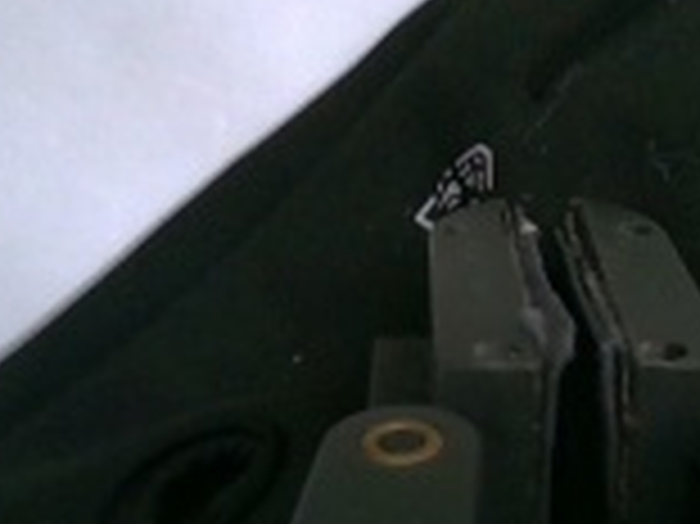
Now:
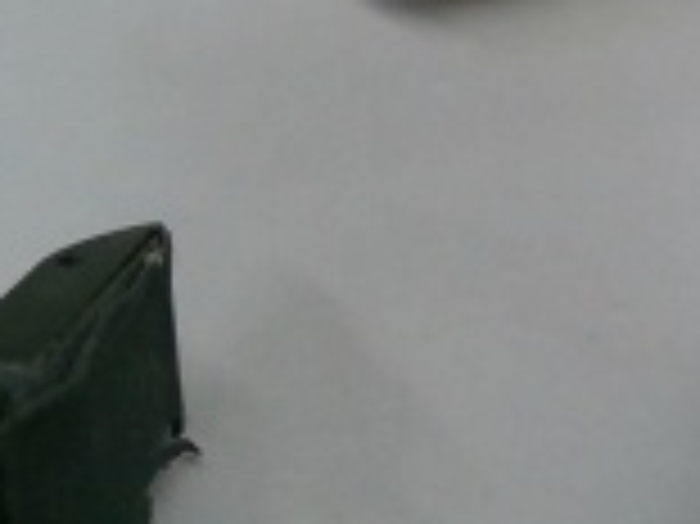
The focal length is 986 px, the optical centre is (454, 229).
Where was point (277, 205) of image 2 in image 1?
out of view
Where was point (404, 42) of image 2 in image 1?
out of view
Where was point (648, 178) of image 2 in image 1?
out of view
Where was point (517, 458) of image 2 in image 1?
out of view
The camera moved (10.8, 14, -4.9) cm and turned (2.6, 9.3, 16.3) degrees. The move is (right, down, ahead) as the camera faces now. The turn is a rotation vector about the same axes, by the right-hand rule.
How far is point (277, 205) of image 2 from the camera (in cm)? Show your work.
Match in image 1: out of view, so can't triangulate
Depth ≈ 11.9 cm
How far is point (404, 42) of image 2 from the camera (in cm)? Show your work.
Match in image 1: out of view, so can't triangulate
Depth ≈ 13.2 cm
